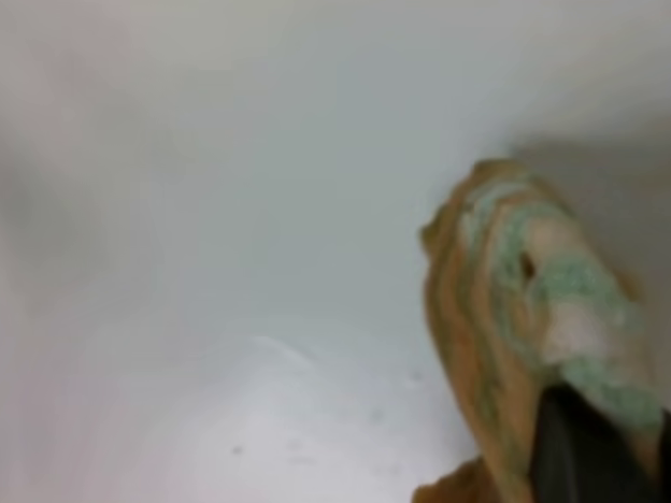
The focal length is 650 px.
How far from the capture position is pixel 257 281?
23.9 centimetres

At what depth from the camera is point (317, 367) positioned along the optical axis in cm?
22.5

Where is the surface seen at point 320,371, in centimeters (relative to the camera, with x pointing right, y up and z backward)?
(-0.5, -4.1, -22.4)

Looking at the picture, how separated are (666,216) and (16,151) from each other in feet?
0.95

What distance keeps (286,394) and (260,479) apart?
0.04m

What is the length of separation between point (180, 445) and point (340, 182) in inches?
5.15

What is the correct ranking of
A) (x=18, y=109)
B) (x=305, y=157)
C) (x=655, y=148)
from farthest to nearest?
1. (x=18, y=109)
2. (x=305, y=157)
3. (x=655, y=148)

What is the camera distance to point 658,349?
165mm

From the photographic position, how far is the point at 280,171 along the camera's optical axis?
9.10 inches

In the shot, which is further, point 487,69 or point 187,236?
point 187,236

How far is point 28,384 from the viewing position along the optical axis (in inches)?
12.92

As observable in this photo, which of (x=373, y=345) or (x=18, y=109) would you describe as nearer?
(x=373, y=345)

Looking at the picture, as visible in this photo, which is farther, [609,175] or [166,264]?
[166,264]

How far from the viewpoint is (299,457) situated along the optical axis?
0.755 ft

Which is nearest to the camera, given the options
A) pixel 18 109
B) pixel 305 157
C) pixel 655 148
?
pixel 655 148

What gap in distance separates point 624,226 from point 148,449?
208 mm

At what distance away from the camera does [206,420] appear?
10.09 inches

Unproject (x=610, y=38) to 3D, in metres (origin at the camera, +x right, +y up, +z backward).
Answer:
(0.070, 0.054, -0.170)

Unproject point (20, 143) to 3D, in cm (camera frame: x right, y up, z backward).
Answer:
(-15.4, 5.3, -32.2)

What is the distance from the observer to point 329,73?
218mm

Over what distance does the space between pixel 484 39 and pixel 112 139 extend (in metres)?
0.17

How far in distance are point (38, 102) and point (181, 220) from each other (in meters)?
0.11

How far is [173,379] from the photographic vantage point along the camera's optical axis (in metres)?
0.27
